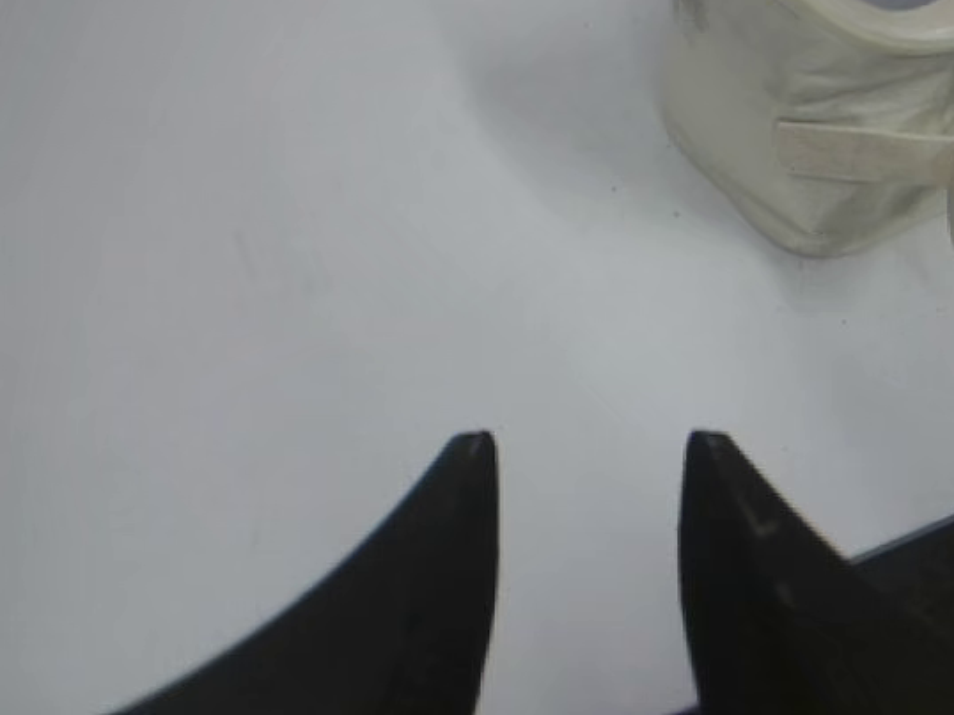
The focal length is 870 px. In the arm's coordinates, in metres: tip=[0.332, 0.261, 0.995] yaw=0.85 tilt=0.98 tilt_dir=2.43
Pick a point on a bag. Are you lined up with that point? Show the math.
Bag: at (883, 22)
Where the gripper would land if lowered straight down: below the picture
Offset right in the picture ≈ 0.107 m
Offset up in the picture ≈ 0.213 m
Picture right, in the arm's axes = (cos(yaw), sin(yaw)) = (cos(0.85), sin(0.85)) = (0.660, 0.751)
Picture up, in the arm's axes = (-sin(yaw), cos(yaw)) = (-0.751, 0.660)
Move = offset right × picture right + offset up × picture up = 0.107 × (0.660, 0.751) + 0.213 × (-0.751, 0.660) = (-0.089, 0.221) m
New position = tip + move = (0.332, 0.261) + (-0.089, 0.221) = (0.243, 0.482) m
Length of the move = √((-0.089)² + 0.221²) = 0.238 m
Lined up (within 0.02 m)? 0.238 ≥ 0.02, so no
